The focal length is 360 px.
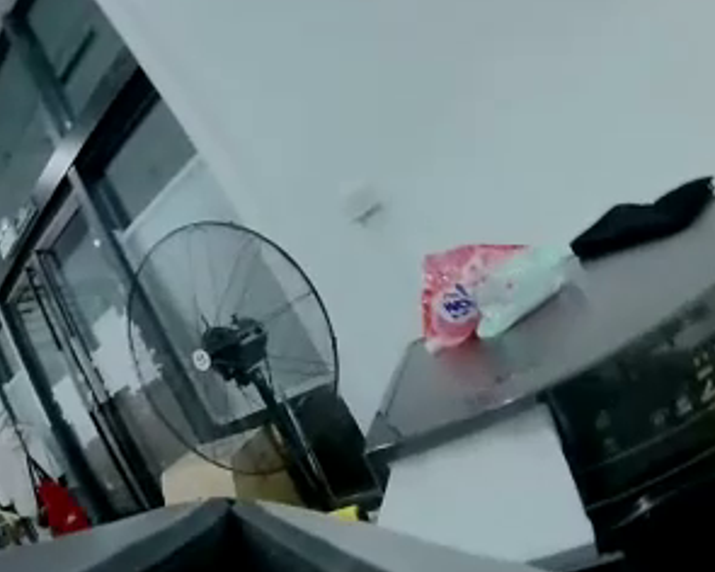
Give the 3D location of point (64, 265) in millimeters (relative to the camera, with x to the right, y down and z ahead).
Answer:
(-2038, -199, 2037)

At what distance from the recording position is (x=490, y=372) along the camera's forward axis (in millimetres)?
458

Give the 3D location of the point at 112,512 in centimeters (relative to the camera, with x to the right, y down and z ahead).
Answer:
(-182.2, 182.9, 210.9)

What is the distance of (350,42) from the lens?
3.643 ft

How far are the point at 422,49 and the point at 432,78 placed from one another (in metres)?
0.098

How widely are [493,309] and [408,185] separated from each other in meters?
0.643

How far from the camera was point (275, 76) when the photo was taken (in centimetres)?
117.8

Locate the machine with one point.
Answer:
[706,364]

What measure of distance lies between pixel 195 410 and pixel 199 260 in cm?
85.9

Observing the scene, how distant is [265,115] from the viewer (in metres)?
1.204

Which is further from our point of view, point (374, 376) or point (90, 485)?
point (90, 485)

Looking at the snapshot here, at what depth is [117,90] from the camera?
5.341 feet

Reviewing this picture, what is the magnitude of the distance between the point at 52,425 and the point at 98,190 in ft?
6.466

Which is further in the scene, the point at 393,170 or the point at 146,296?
the point at 146,296

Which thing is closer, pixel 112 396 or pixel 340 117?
pixel 340 117

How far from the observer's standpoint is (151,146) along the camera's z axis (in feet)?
6.044

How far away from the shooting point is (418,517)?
0.327 metres

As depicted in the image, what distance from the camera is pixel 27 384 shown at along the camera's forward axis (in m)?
2.135
